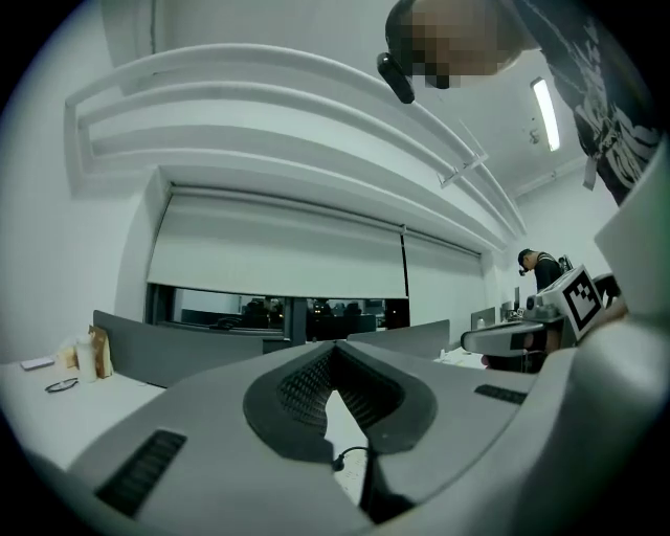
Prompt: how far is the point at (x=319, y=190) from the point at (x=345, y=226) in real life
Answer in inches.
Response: 12.7 inches

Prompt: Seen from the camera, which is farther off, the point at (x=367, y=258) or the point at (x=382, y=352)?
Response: the point at (x=367, y=258)

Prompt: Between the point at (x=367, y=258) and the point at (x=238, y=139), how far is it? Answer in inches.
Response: 44.0 inches

